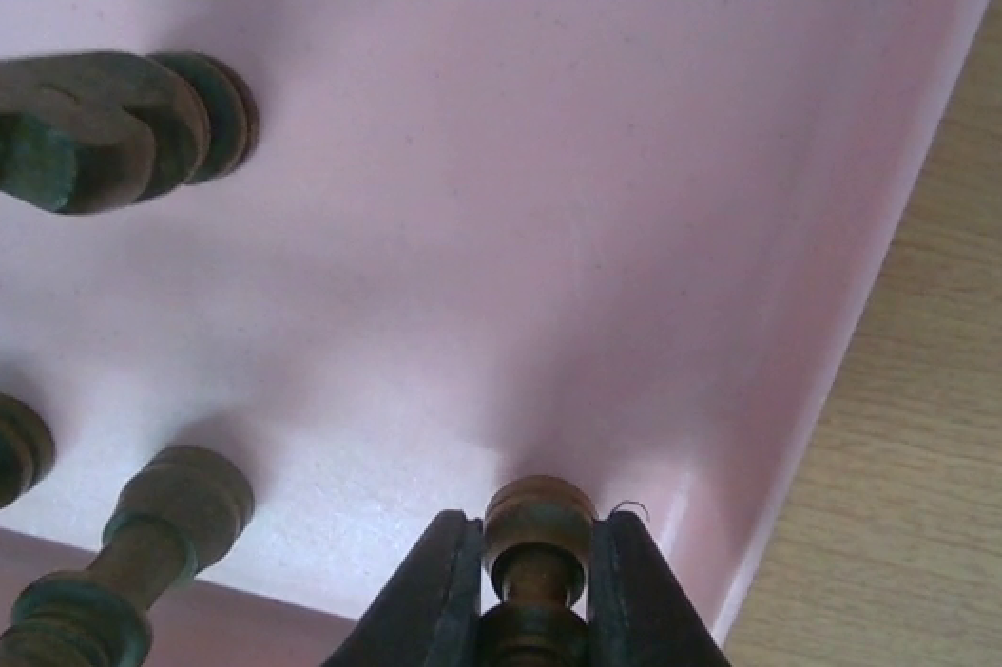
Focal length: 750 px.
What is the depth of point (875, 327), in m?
0.102
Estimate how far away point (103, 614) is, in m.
0.084
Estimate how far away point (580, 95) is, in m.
0.093
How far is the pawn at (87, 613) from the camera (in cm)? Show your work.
True size ≈ 1.5 cm
Opposite edges: (49, 574), (139, 665)
Apparent size = sqrt((139 - 49)^2 + (665 - 574)^2) = 128 px
Distance = focal length * true size / apparent size = 750 * 1.5 / 128 = 8.8 cm
